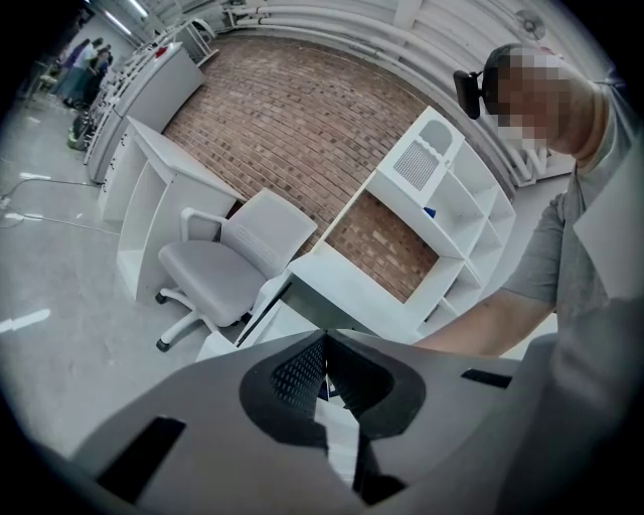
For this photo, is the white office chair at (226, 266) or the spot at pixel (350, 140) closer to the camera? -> The white office chair at (226, 266)
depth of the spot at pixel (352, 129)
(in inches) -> ~35.0 in
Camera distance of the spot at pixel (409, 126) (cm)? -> ~86.3 cm
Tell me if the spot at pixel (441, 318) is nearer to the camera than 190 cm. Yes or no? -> Yes
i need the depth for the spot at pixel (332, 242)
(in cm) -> ~98.1 cm
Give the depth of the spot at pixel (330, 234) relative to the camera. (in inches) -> ~38.4 in
